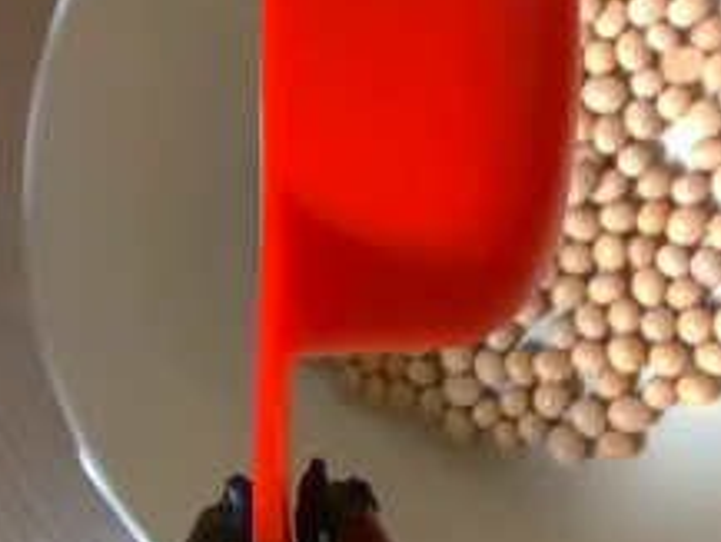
### What distance separates the surface at (539, 317) from the camera in metres? Answer in a sentence.
The picture puts the surface at (539, 317) at a depth of 0.225 m.

### is the surface at (207, 194) closer than 0.1 m to the camera
(Y/N)
N

### Work out how far the surface at (696, 330) is from the camera's viewpoint. Measure in metres. Answer in a sentence.
Measured from the camera, the surface at (696, 330) is 0.209 m away.

